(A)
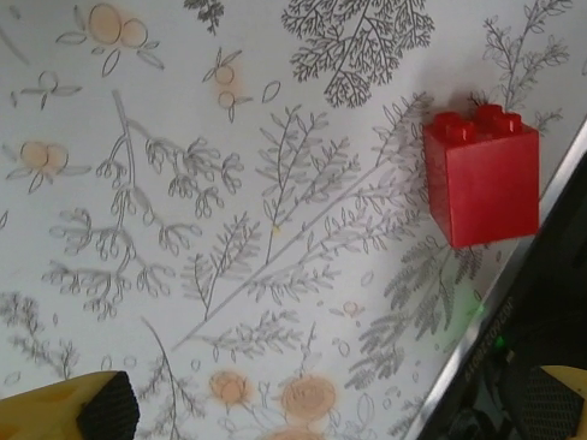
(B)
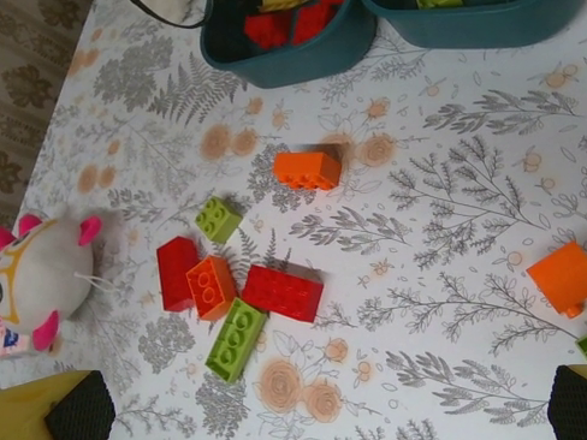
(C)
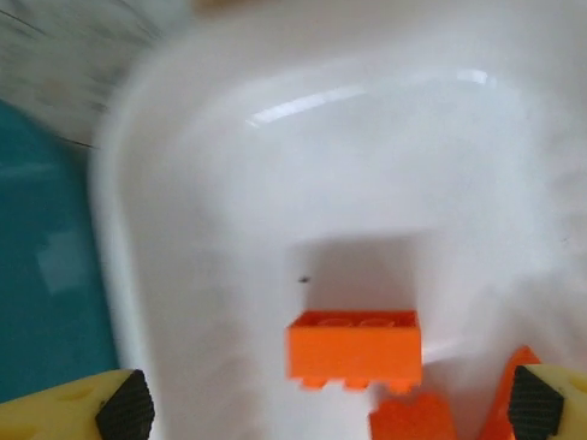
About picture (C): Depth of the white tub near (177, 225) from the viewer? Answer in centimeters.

16.9 centimeters

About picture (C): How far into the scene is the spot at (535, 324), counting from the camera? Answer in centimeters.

18.3 centimeters

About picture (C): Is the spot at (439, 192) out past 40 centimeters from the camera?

No

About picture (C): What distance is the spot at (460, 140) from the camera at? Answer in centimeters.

18.7 centimeters

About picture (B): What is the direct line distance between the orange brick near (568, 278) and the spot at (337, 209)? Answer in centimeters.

18.2 centimeters

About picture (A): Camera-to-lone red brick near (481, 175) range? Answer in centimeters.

15.2 centimeters

